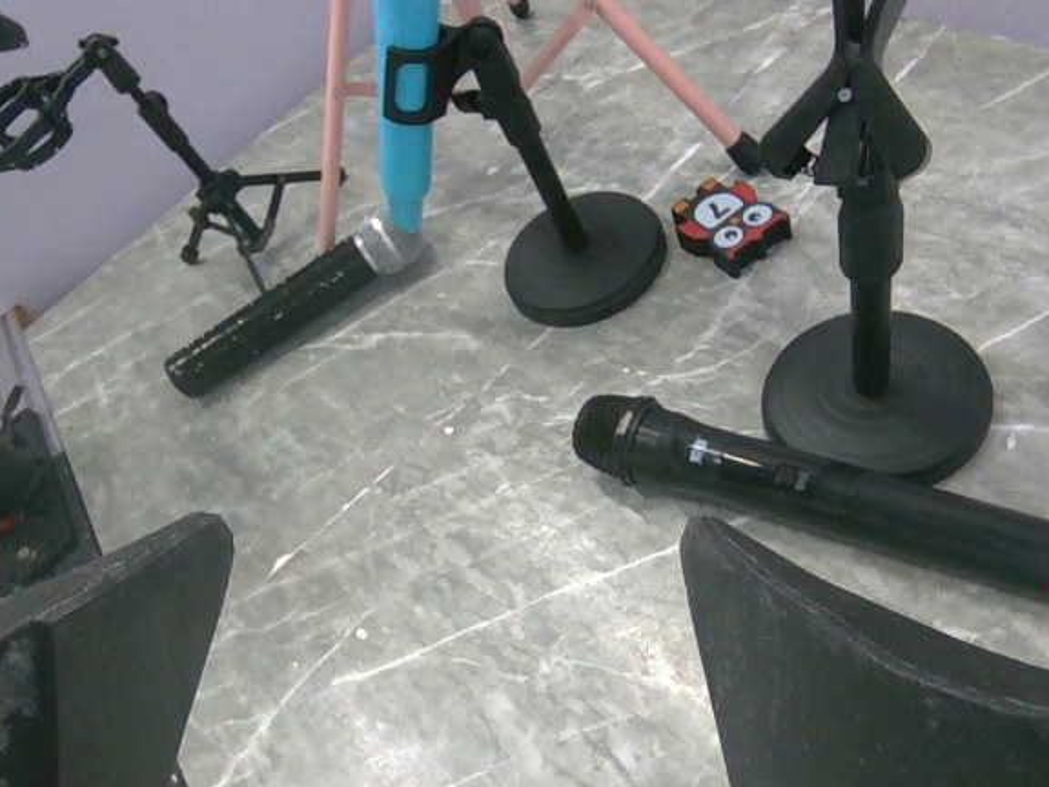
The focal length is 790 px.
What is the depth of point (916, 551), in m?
0.353
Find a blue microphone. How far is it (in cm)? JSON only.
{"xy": [405, 190], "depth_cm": 49.5}
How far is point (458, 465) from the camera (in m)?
0.507
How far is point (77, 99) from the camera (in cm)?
78.7
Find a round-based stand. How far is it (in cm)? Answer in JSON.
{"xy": [570, 286], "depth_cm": 53.2}
